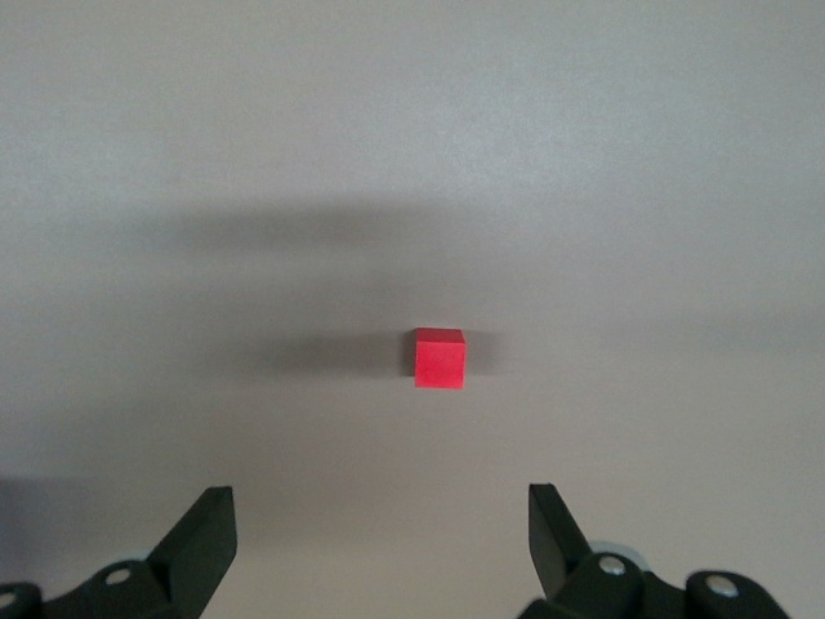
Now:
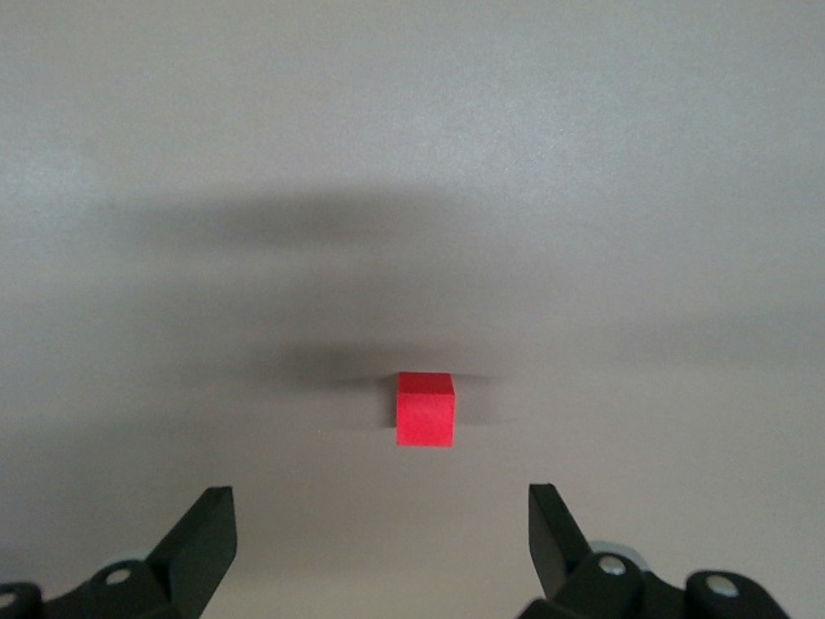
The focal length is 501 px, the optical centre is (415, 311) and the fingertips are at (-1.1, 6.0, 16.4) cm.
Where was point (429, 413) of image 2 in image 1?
[443, 359]
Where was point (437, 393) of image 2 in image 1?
[451, 342]
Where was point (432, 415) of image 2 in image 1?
[445, 361]
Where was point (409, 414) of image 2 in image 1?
[425, 360]
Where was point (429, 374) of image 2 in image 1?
[443, 329]
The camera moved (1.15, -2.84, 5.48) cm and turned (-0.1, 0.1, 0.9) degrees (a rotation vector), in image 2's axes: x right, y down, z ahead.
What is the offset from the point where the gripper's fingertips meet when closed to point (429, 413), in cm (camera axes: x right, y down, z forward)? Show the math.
Match in image 1: (443, 359)
Lens distortion: small
With the camera's turn undone = (443, 359) rotated by (0.1, -0.1, -0.9) degrees = (443, 358)
Shift in y = 358 - 413 = -55 px
Pixels from centre = 358 - 311 = 47 px
Depth = (focal length * move down - pixels from centre * move ahead) / shift = (501 * (-2.84) - 47 * 5.48) / (-55) = (-1422.84 - 257.56) / (-55) = -1680.4 / (-55) = 30.6 cm
Right of the camera = (x - centre x) * depth / focal length = (429 - 415) * 30.6 / 501 = 0.9 cm
Down from the camera = (y - centre y) * depth / focal length = (413 - 311) * 30.6 / 501 = 6.2 cm
From the fingertips = (right, down, depth) - fingertips = (0.9, 6.2, 30.6) - (-1.1, 6.0, 16.4) = (2.0, 0.2, 14.2) cm
Between the fingers? no
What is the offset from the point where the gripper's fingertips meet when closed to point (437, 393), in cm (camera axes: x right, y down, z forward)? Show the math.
Match in image 1: (451, 342)
Lens distortion: small
With the camera's turn undone = (451, 342) rotated by (0.1, -0.1, -0.9) degrees = (451, 341)
Shift in y = 341 - 393 = -52 px
Pixels from centre = 341 - 311 = 30 px
Depth = (focal length * move down - pixels from centre * move ahead) / shift = (501 * (-2.84) - 30 * 5.48) / (-52) = (-1422.84 - 164.4) / (-52) = -1587.24 / (-52) = 30.5 cm
Right of the camera = (x - centre x) * depth / focal length = (437 - 415) * 30.5 / 501 = 1.3 cm
Down from the camera = (y - centre y) * depth / focal length = (393 - 311) * 30.5 / 501 = 5.0 cm
From the fingertips = (right, down, depth) - fingertips = (1.3, 5.0, 30.5) - (-1.1, 6.0, 16.4) = (2.4, -1.0, 14.1) cm
Between the fingers? no
